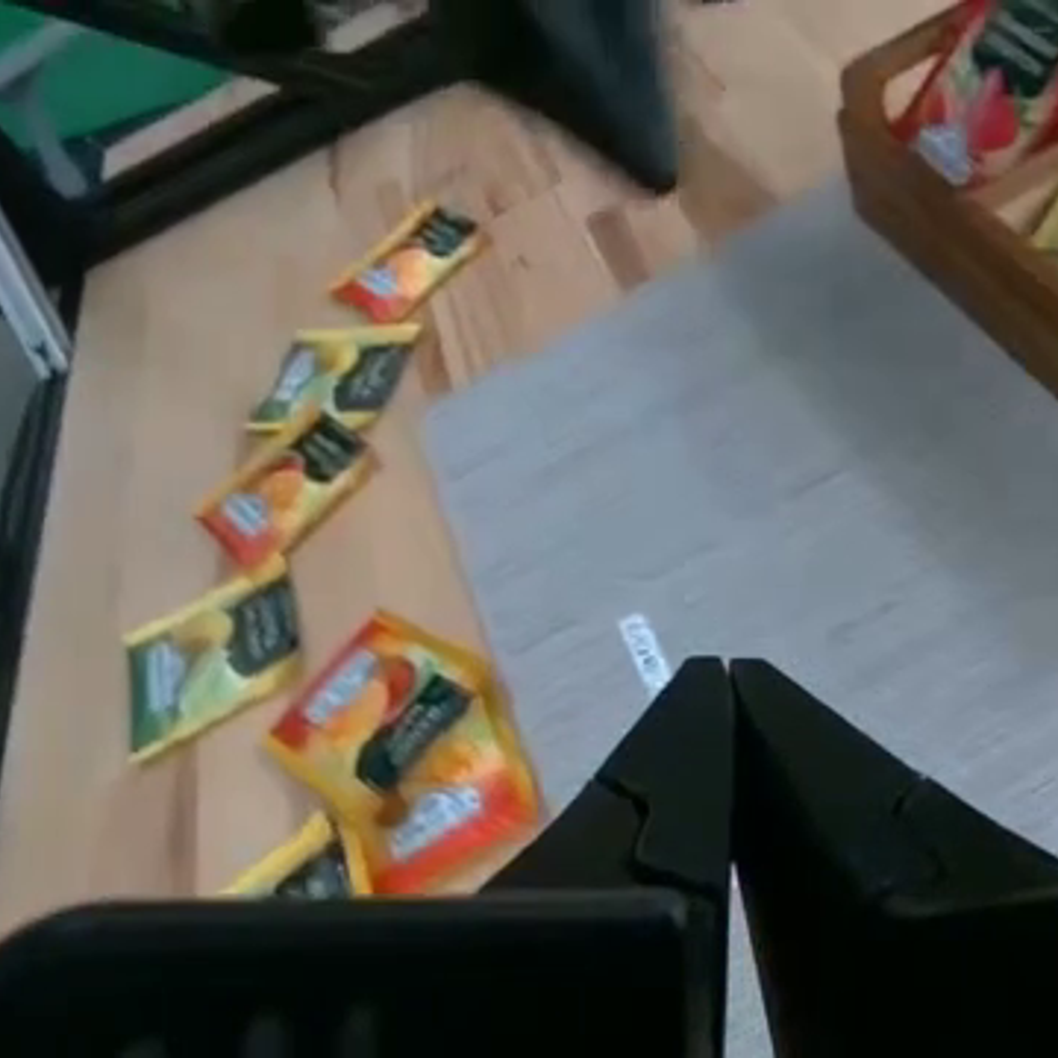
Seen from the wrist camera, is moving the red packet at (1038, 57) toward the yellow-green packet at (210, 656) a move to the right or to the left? Left.
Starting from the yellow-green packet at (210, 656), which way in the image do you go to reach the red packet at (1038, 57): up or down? Up.
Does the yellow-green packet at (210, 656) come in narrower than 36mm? No.
